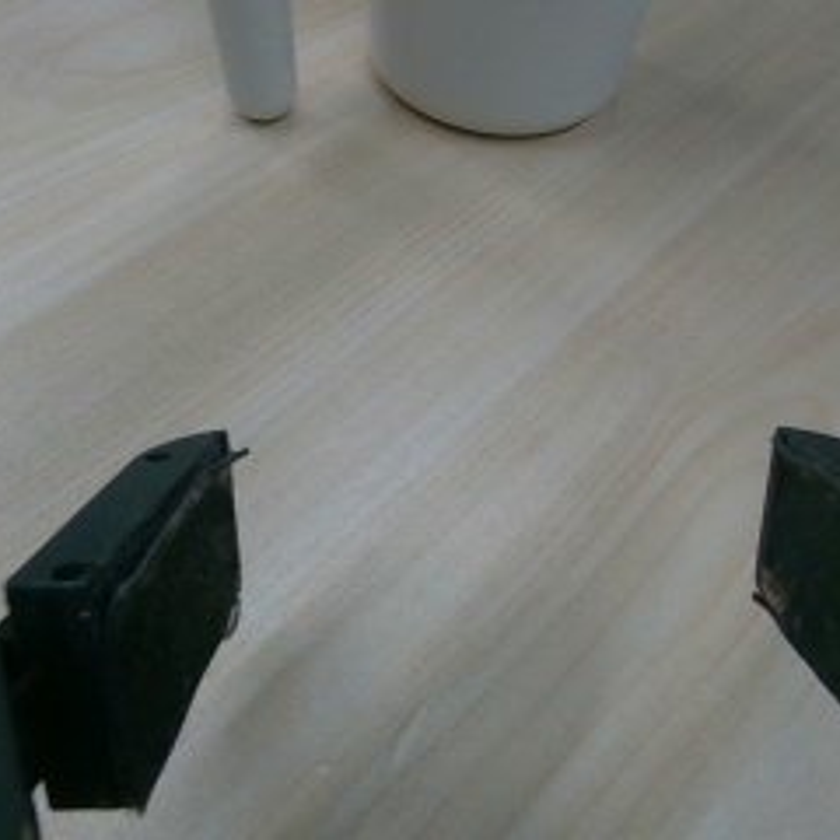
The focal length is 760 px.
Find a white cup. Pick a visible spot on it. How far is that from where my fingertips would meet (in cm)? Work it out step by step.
Where the fingertips would meet: at (505, 470), depth ≈ 11.4 cm
White cup: at (505, 64), depth ≈ 17.5 cm
Forward = object depth - fingertip depth = 17.5 - 11.4 = 6.1 cm
Right of the fingertips ≈ 0.5 cm
Down from the fingertips ≈ -9.0 cm
Total distance = √(forward² + right² + down²) = √(6.1² + 0.5² + (-9.0)²) = 10.9 cm
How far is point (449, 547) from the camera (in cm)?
13.3
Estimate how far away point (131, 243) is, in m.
0.166
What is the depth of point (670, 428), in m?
0.150
